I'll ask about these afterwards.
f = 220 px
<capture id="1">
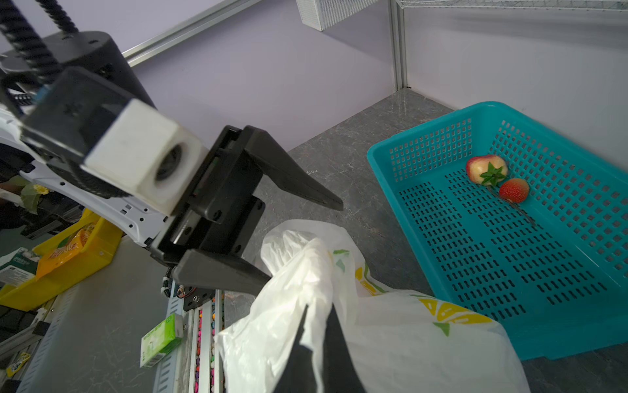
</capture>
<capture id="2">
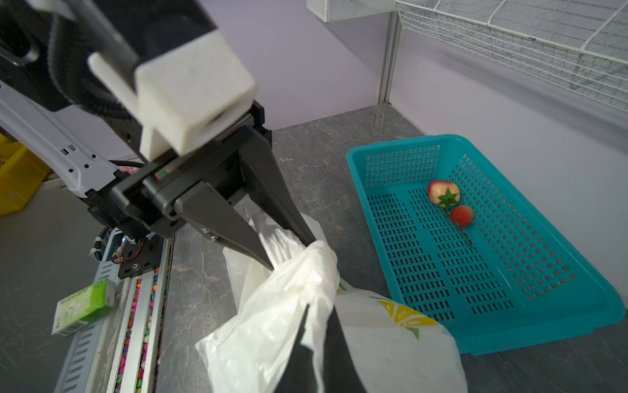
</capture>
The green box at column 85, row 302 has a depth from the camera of 14.5 inches.
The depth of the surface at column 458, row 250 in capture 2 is 16.4 inches.
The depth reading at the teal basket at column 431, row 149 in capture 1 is 18.1 inches.
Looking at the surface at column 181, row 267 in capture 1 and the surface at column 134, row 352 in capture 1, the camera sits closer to the surface at column 181, row 267 in capture 1.
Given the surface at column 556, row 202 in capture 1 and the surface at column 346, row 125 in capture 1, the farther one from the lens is the surface at column 346, row 125 in capture 1.
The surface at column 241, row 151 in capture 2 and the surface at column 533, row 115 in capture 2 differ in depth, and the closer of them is the surface at column 241, row 151 in capture 2.
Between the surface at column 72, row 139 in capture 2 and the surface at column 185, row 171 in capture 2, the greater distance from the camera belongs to the surface at column 72, row 139 in capture 2.
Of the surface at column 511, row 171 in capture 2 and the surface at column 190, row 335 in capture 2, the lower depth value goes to the surface at column 190, row 335 in capture 2.
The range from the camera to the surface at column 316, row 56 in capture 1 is 25.7 inches.
